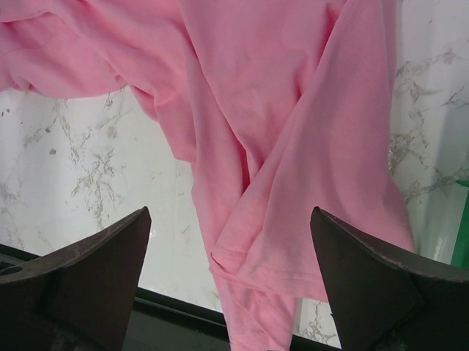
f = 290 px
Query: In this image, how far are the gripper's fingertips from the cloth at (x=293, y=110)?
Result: 12 cm
